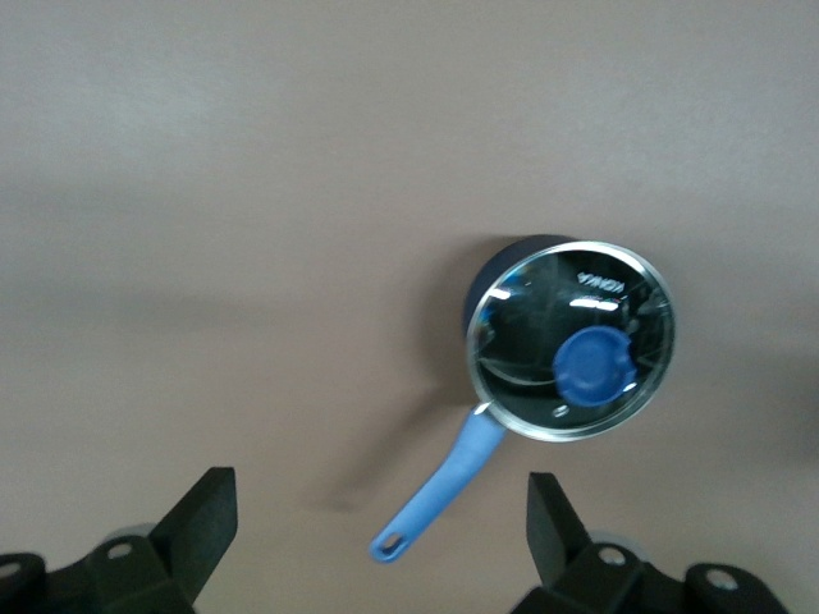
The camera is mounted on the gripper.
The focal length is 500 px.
[request] Counting pixel columns from the left edge, does the blue knob come after the middle column?
1: no
2: yes
[reply] 2: yes
[request] Would shifting the gripper slightly leftward, as seen by the camera, bring it nearer to the blue knob?
1: yes
2: no
[reply] 2: no
